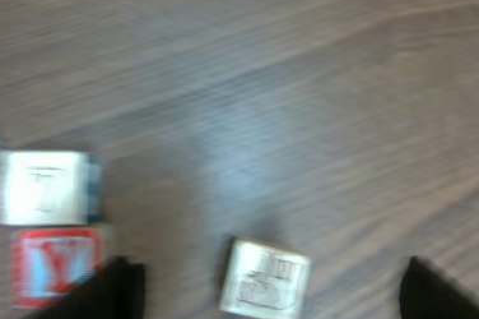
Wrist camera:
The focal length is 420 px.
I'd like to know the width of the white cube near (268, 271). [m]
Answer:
0.034
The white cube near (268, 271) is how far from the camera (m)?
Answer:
0.175
